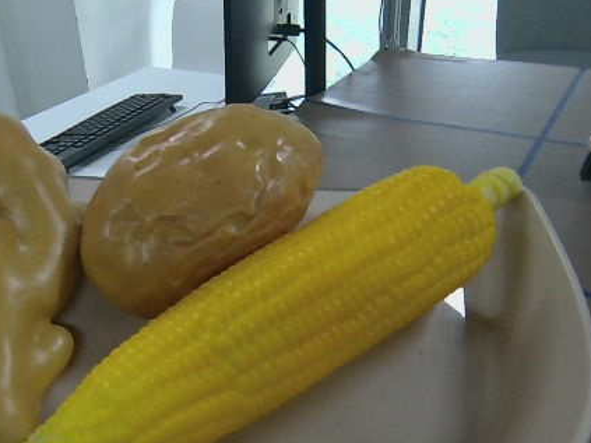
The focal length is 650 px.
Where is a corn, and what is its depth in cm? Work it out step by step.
Pixel: (308, 303)
Opposite edges: (222, 273), (298, 393)
Apparent span = √((298 - 222)² + (393 - 273)²) = 142 px
Physical span ≈ 3.9 cm
Depth = focal length · physical span / apparent span = 650 · 3.9 / 142 = 17.9 cm
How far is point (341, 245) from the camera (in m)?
0.184
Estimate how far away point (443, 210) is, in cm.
19.2
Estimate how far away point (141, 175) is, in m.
0.191
